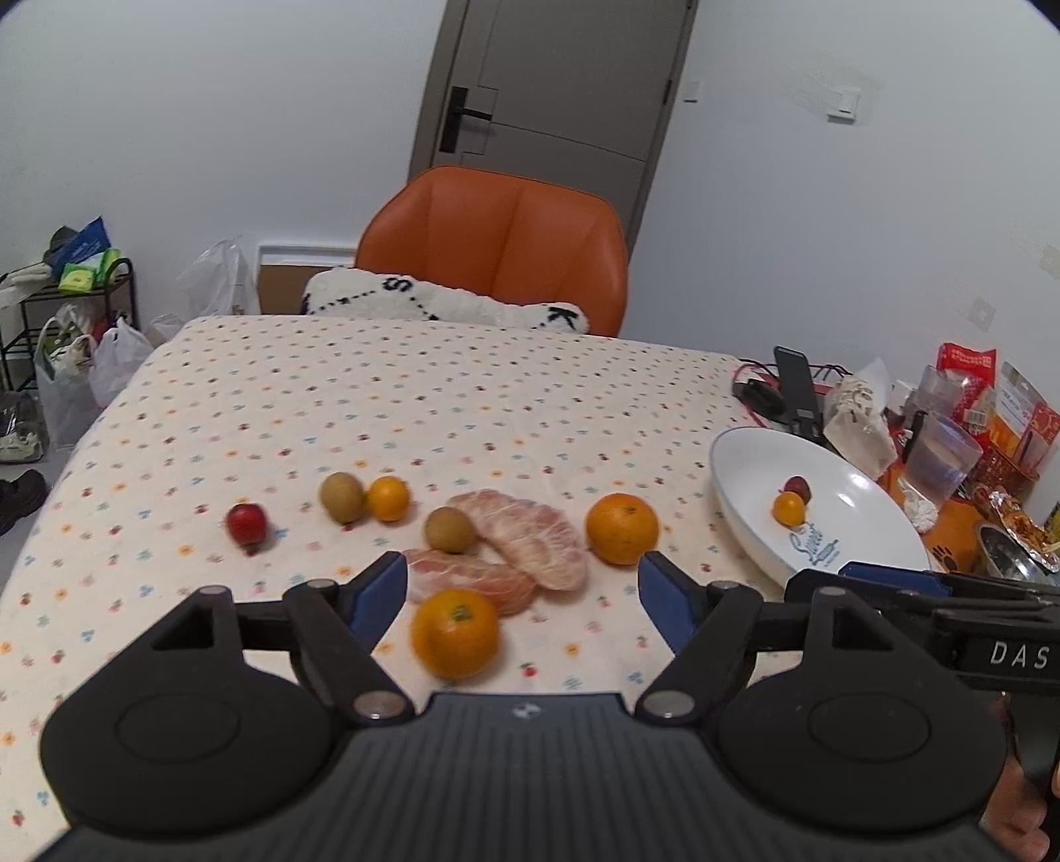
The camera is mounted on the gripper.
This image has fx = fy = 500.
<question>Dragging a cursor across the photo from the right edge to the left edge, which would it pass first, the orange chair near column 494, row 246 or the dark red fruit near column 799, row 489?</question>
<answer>The dark red fruit</answer>
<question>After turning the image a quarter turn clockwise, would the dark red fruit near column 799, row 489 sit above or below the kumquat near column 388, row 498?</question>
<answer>Below</answer>
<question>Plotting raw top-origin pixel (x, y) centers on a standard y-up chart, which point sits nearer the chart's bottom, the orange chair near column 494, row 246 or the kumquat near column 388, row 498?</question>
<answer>The orange chair</answer>
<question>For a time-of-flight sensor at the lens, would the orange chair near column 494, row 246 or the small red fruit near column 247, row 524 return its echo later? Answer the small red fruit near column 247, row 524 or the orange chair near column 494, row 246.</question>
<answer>The orange chair</answer>
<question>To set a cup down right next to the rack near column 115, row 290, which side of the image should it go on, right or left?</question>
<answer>Left</answer>
